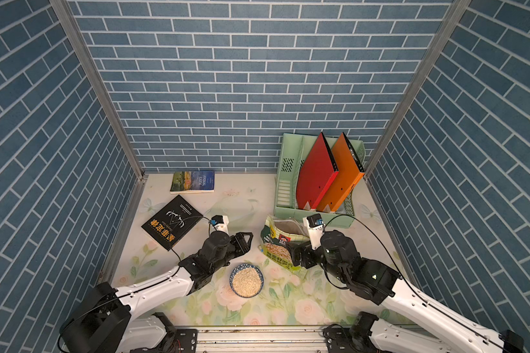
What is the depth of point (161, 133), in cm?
108.8
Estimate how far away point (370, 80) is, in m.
0.91
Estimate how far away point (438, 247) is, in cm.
82.1
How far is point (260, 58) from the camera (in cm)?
84.0
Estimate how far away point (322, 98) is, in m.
0.96
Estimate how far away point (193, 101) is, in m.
0.97
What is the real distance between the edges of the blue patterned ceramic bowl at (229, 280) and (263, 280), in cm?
11.7
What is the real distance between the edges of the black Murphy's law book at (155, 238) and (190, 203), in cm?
20.4
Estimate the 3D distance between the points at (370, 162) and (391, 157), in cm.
12.1
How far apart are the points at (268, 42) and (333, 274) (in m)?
0.75
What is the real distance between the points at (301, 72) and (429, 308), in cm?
80.3
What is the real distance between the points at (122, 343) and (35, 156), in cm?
53.4
